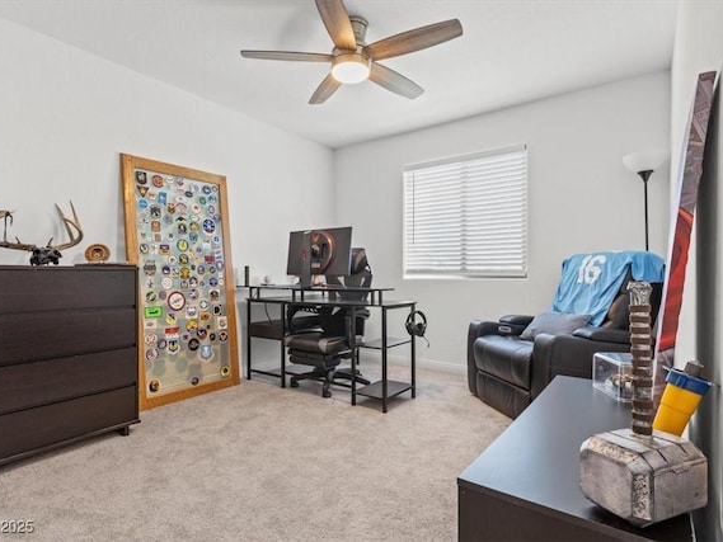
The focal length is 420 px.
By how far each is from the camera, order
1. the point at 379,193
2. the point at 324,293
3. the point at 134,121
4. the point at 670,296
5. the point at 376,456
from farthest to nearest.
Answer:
the point at 379,193
the point at 324,293
the point at 134,121
the point at 376,456
the point at 670,296

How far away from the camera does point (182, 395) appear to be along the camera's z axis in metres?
3.40

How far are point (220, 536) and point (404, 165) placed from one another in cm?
383

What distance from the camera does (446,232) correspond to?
4.34 metres

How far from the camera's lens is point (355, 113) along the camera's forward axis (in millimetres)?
4037

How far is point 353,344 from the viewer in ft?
10.6

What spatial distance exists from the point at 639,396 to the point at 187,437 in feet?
8.39

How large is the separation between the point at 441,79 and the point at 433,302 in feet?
6.96

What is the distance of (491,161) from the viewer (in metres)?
4.03

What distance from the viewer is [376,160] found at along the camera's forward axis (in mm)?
4826

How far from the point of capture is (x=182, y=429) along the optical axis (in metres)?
2.74

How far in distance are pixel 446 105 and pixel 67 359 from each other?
3466mm

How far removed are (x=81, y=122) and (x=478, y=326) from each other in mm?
3280

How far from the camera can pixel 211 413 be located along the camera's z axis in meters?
3.05

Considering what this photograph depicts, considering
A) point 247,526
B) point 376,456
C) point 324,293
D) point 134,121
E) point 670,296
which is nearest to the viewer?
point 670,296

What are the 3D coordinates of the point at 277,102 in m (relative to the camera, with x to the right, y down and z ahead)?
(-0.76, -1.53, 3.84)

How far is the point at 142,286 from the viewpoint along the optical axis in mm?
3256

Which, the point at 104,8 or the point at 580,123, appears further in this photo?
the point at 580,123

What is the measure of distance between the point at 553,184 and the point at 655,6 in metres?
1.46

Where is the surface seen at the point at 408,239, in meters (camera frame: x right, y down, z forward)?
(0.52, -0.35, 4.61)

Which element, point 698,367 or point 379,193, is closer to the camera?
point 698,367

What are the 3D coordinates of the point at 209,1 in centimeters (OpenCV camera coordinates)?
(-87, -155, 243)

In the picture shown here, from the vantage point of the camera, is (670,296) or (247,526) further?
(247,526)
